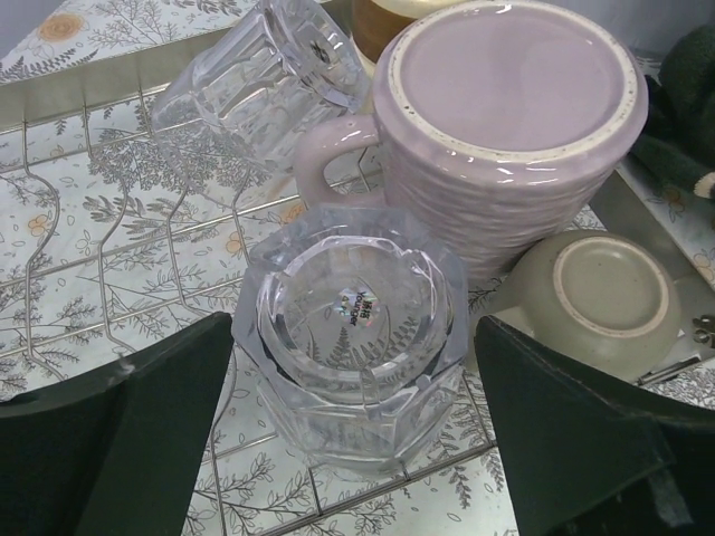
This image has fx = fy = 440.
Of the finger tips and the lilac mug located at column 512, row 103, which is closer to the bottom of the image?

the finger tips

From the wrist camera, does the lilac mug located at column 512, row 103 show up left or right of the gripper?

right

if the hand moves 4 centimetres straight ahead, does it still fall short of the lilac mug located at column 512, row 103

yes

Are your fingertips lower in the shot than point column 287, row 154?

yes

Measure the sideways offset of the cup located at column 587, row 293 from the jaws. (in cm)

8.4 right

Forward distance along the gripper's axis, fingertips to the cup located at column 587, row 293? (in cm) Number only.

1.1

